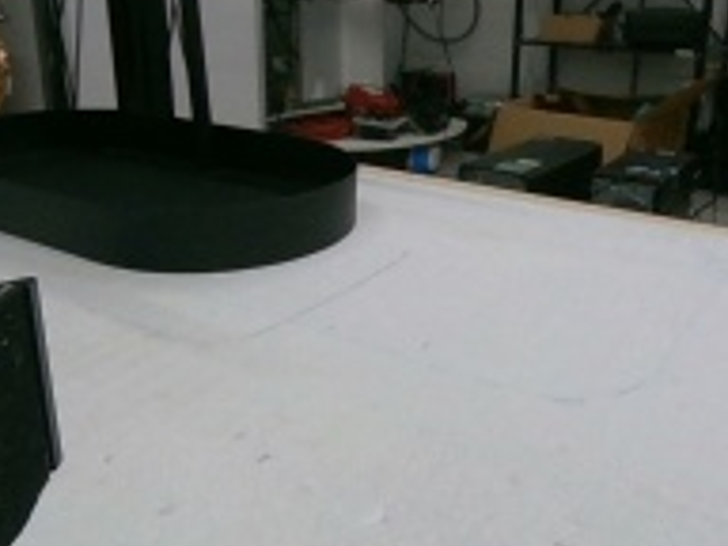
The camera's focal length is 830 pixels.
Which is farther from the spot the photo was taken from, the point at (460, 335) or the point at (309, 161)? Format: JSON

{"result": "point at (309, 161)"}

Which is farther from the spot the photo was taken from, the point at (123, 39) or the point at (593, 20)? Format: JSON

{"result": "point at (593, 20)"}

Which is farther from the spot the photo was taken from, the point at (646, 422) or the point at (100, 164)? Format: JSON

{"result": "point at (100, 164)"}

Estimate how far from the lens the point at (157, 259) is. I need it in mm. Format: JSON

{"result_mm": 368}

how far away is the point at (646, 422) from the point at (460, 335)
I need it in mm. Format: JSON

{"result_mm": 80}

